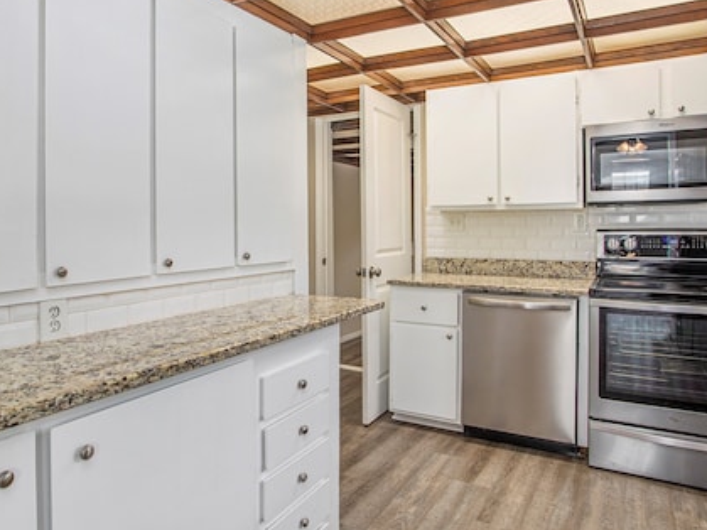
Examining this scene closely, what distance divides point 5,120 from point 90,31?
42 cm

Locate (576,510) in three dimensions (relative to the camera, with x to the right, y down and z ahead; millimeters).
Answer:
(974, 1078, 2513)

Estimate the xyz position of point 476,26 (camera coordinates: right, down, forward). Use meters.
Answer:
(0.63, -1.24, 2.74)

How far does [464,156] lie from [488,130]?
214 mm

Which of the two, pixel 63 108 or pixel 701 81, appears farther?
pixel 701 81

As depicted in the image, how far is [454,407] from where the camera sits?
3.33 metres

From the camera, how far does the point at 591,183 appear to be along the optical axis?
125 inches

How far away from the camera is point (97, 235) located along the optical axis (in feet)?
5.31

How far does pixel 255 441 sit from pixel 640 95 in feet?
9.14

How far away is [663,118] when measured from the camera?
2.99 m

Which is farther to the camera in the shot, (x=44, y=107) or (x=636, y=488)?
(x=636, y=488)

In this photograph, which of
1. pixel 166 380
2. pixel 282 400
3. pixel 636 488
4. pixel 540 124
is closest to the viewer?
pixel 166 380

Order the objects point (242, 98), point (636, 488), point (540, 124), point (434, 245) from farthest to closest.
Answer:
point (434, 245), point (540, 124), point (636, 488), point (242, 98)

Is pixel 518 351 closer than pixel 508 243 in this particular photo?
Yes

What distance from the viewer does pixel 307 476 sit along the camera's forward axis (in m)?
1.91

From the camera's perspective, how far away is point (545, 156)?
3.28m

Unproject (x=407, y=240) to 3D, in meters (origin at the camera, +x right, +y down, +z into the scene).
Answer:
(0.39, -0.19, 3.98)

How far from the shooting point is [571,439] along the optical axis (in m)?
3.03

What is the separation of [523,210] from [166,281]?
8.06 feet

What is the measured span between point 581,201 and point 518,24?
1119 mm

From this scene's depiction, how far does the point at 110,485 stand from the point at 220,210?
3.81ft

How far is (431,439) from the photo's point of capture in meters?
3.28

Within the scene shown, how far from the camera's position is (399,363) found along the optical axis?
348 cm
